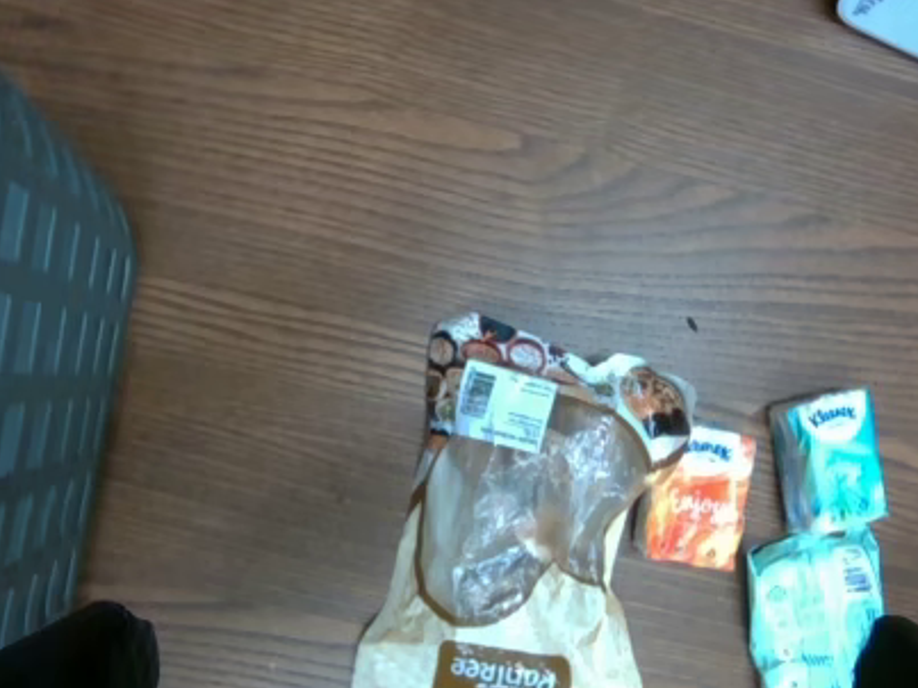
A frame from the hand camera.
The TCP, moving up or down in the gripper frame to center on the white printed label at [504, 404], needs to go 10 centimeters down.
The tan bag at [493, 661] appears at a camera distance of 38 centimeters.
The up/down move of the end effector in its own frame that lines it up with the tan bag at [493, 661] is 22 centimeters down.
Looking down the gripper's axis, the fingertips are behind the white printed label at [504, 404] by 26 centimeters.
